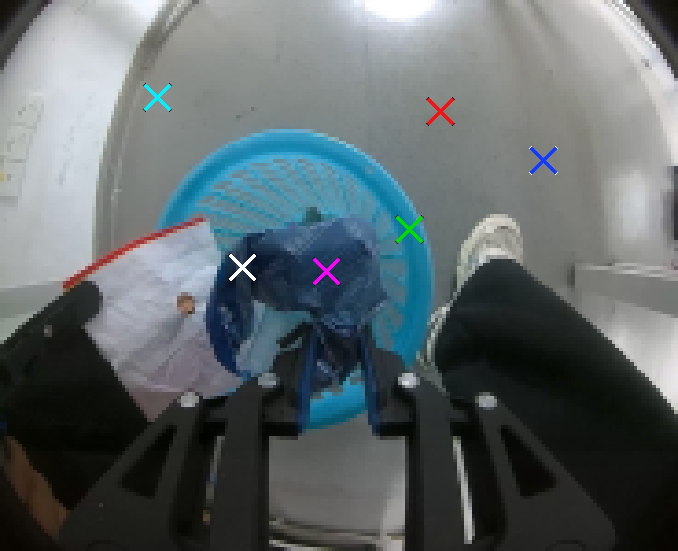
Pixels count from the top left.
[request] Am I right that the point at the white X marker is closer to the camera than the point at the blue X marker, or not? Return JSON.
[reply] {"result": true}
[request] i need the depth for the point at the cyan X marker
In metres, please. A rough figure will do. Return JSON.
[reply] {"result_m": 0.49}
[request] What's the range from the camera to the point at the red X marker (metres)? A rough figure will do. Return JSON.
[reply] {"result_m": 0.38}
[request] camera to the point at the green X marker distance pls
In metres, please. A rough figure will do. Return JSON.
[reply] {"result_m": 0.17}
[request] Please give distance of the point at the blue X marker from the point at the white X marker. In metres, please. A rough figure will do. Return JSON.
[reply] {"result_m": 0.54}
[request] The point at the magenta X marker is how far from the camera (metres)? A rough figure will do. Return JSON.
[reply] {"result_m": 0.11}
